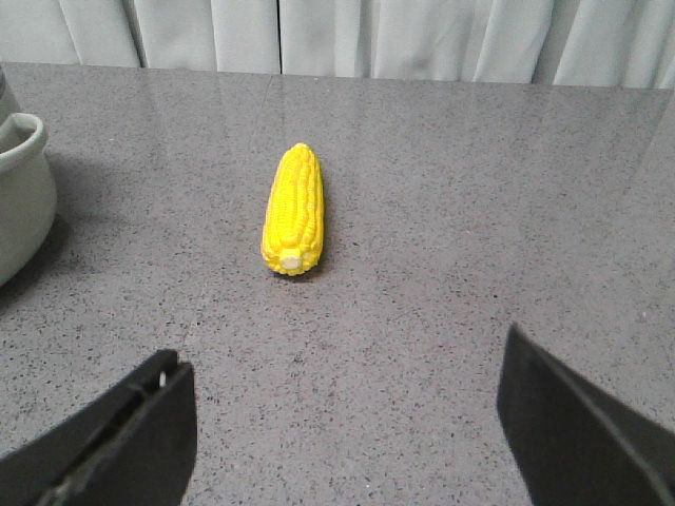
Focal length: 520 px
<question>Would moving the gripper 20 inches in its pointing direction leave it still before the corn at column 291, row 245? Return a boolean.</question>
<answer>False</answer>
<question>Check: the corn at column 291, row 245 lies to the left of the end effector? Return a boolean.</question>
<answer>True</answer>
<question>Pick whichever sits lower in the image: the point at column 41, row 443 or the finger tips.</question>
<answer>The point at column 41, row 443</answer>
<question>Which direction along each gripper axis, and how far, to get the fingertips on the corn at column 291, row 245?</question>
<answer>1.5 inches left / 2.9 inches down / 10.9 inches forward</answer>
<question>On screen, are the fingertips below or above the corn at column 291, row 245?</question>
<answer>Below</answer>
